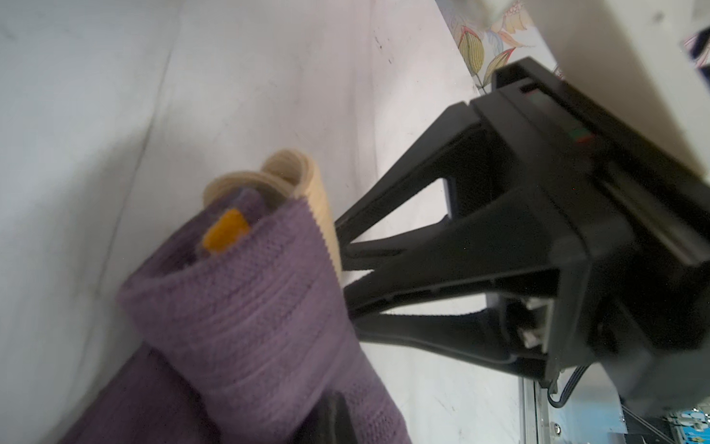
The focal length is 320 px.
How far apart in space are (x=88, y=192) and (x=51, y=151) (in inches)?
0.48

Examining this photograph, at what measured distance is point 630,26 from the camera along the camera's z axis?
61 millimetres

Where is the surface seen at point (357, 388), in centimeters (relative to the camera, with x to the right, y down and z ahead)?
(0.0, 4.4, 9.2)

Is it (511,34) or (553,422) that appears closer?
(553,422)

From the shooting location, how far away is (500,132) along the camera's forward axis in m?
0.103

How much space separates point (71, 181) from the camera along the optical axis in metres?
0.079

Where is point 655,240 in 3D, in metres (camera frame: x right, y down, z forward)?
(0.064, 0.004, 0.075)

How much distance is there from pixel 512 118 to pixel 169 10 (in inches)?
4.97

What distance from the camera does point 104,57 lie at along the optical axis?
0.094 metres

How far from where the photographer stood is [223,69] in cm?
13.0

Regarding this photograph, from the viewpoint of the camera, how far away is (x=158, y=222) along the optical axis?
0.093 metres

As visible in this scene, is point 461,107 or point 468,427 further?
point 468,427

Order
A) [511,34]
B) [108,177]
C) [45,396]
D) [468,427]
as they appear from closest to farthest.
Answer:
[45,396], [108,177], [468,427], [511,34]

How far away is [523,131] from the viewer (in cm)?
10.1

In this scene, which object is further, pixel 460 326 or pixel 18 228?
pixel 460 326

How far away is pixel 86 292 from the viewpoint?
0.075 m

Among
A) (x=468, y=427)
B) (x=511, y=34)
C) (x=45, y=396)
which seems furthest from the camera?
(x=511, y=34)

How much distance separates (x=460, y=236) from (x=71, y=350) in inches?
3.94

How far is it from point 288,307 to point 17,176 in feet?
0.232

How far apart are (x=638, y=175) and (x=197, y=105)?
0.132 meters

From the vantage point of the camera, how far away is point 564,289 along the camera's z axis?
0.263 ft

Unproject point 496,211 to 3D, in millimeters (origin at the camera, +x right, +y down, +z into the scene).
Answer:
(36, -2, 88)
